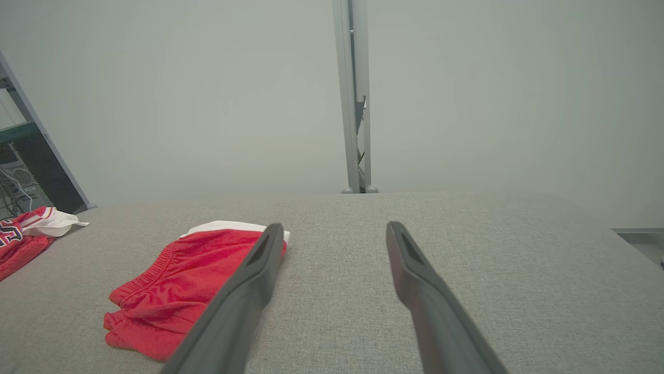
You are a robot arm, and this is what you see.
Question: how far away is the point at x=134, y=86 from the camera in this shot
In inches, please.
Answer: approximately 27.5 in

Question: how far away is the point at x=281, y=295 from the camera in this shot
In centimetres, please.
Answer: approximately 28.0 cm

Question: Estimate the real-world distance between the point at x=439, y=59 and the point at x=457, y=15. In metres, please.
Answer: approximately 0.090 m

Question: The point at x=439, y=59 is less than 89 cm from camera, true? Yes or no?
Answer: yes

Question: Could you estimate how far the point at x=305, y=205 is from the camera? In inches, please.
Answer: approximately 18.3 in

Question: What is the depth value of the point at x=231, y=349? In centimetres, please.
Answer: approximately 6.1 cm

